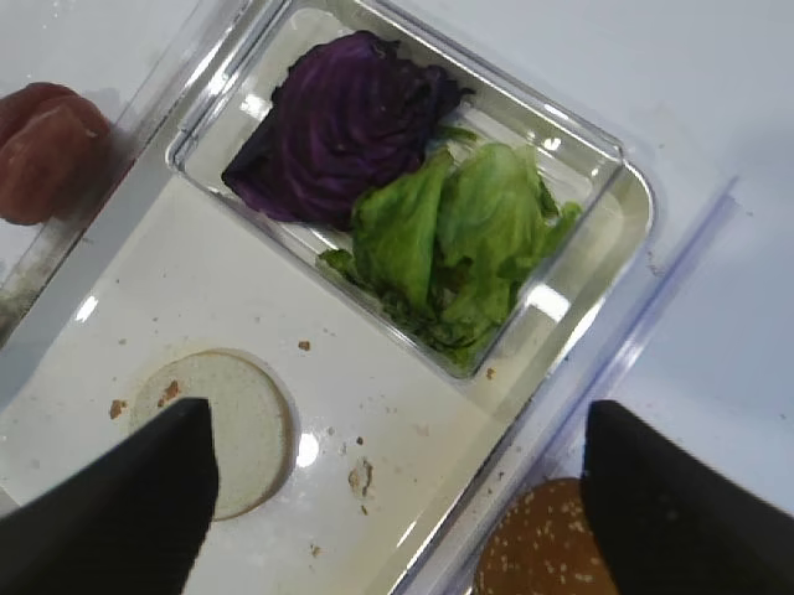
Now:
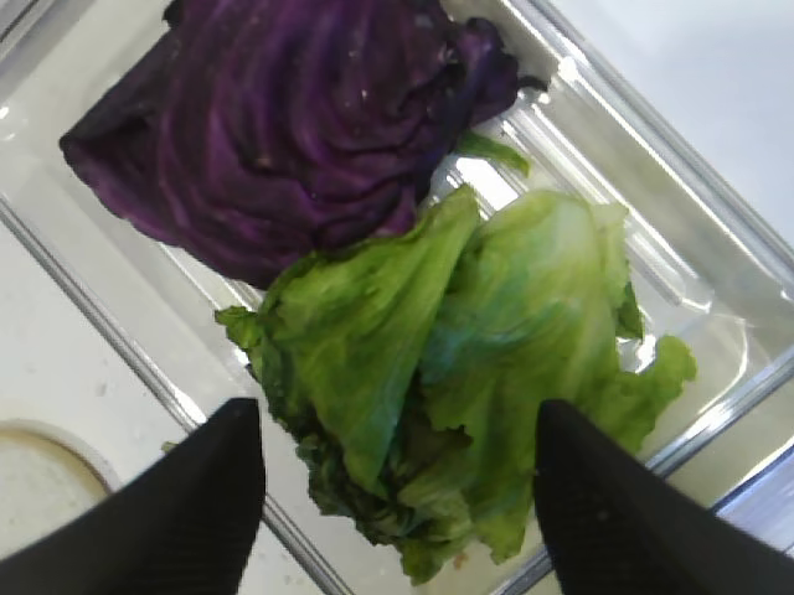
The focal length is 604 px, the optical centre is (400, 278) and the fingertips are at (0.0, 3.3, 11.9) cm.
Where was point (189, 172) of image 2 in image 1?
[301, 165]
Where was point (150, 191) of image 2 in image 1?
[272, 194]
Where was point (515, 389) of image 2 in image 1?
[489, 243]
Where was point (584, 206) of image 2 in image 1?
[509, 147]
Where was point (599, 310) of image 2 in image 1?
[526, 196]
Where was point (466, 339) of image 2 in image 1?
[459, 223]
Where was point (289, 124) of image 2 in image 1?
[348, 129]
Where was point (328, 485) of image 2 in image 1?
[401, 313]
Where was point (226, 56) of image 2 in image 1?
[312, 103]
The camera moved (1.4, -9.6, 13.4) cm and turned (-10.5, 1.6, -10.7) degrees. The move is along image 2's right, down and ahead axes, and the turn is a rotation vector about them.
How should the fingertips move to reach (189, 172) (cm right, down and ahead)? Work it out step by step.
Same point in image 1: (301, 165)
Lens distortion: small
Corrected for the turn = (301, 165) rotated by (10.5, -1.6, 10.7) degrees = (312, 25)
Disparity in y = 25 - 172 = -147 px
Pixels from centre = 25 - 278 = -253 px
Depth = (focal length * move down - pixels from centre * move ahead) / disparity = (604 * (-9.6) - (-253) * 13.4) / (-147) = (-5798.4 - (-3390.2)) / (-147) = -2408.2 / (-147) = 16.4 cm
Right of the camera = (x - centre x) * depth / focal length = (189 - 400) * 16.4 / 604 = -5.7 cm
Down from the camera = (y - centre y) * depth / focal length = (172 - 278) * 16.4 / 604 = -2.9 cm
From the fingertips = (right, down, depth) - fingertips = (-5.7, -2.9, 16.4) - (0.0, 3.3, 11.9) = (-5.7, -6.2, 4.5) cm
If I closed now, would that point be between the fingertips? no
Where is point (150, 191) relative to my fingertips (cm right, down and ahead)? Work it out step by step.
Same point in image 1: (272, 194)
Lens distortion: small
Corrected for the turn = (272, 194) rotated by (10.5, -1.6, 10.7) degrees = (277, 51)
Disparity in y = 51 - 191 = -140 px
Pixels from centre = 51 - 278 = -227 px
Depth = (focal length * move down - pixels from centre * move ahead) / disparity = (604 * (-9.6) - (-227) * 13.4) / (-140) = (-5798.4 - (-3041.8)) / (-140) = -2756.6 / (-140) = 19.7 cm
Right of the camera = (x - centre x) * depth / focal length = (150 - 400) * 19.7 / 604 = -8.2 cm
Down from the camera = (y - centre y) * depth / focal length = (191 - 278) * 19.7 / 604 = -2.8 cm
From the fingertips = (right, down, depth) - fingertips = (-8.2, -2.8, 19.7) - (0.0, 3.3, 11.9) = (-8.2, -6.1, 7.8) cm
If I closed now, would that point be between the fingertips? no
